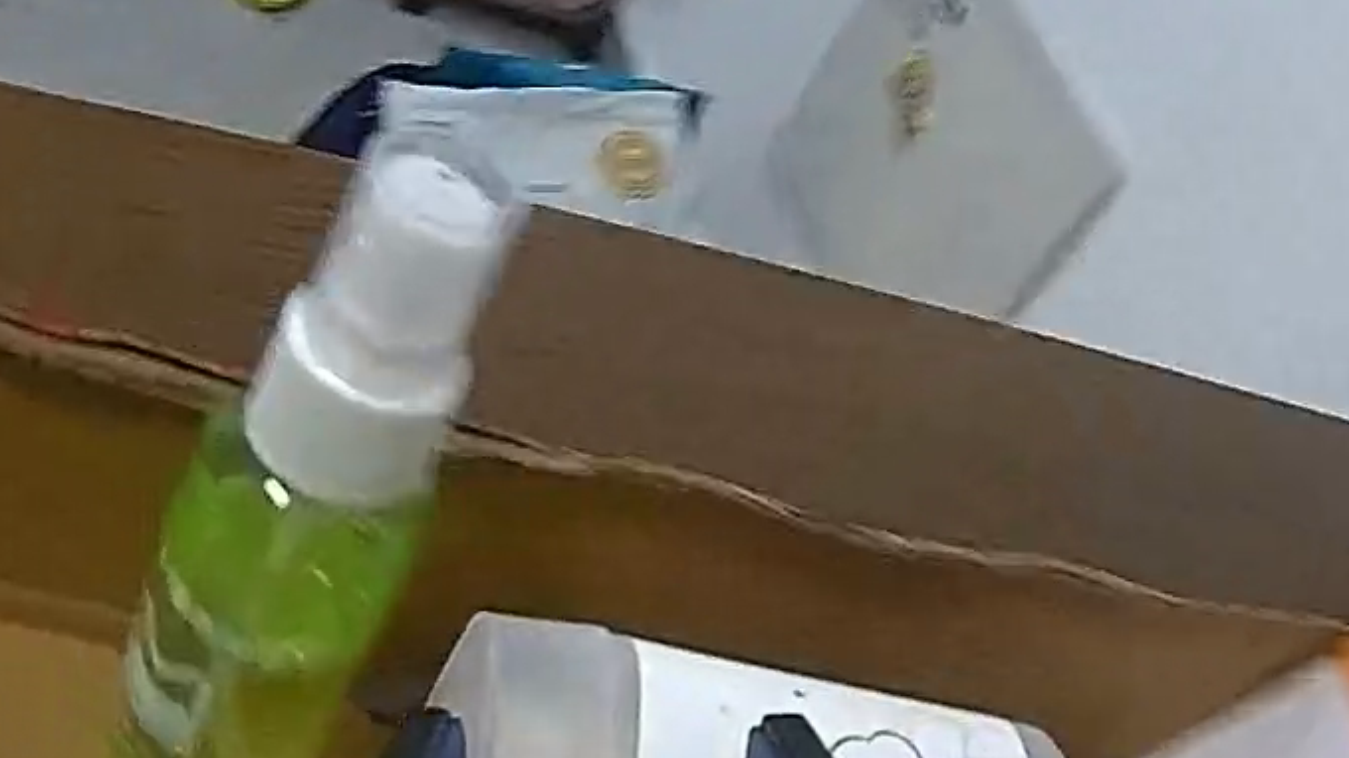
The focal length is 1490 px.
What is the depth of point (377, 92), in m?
1.314
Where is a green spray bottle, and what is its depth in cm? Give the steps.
Position in the image: (300, 505)
Edges: (199, 443), (417, 549)
Span in pixels = sqrt((417 - 199)**2 + (549 - 443)**2) = 242 px
Actual span ~ 3.0 cm
Depth = focal length * actual span / span in pixels = 1490 * 3.0 / 242 = 18.5 cm
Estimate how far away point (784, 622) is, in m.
0.254
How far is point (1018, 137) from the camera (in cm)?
112.8
